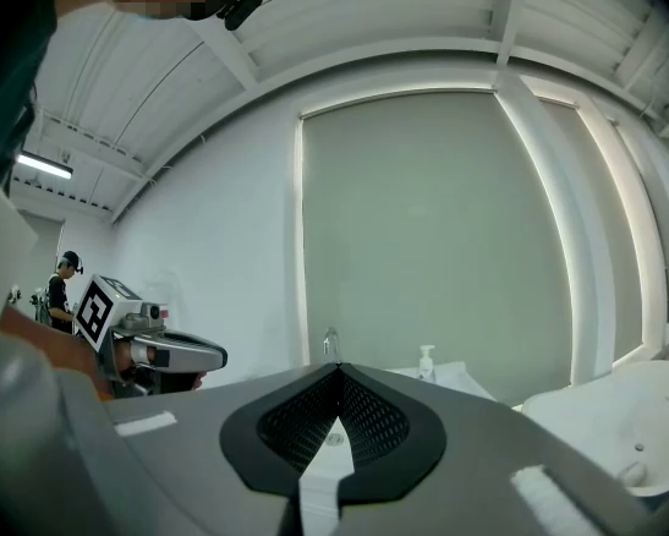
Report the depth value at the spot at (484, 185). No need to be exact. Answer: 81cm
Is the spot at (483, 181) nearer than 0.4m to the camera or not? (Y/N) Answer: N
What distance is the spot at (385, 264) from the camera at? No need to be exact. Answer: 91cm
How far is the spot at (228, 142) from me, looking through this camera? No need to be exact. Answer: 125cm
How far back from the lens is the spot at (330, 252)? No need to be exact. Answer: 101cm
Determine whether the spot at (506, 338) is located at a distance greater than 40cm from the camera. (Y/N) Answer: Y
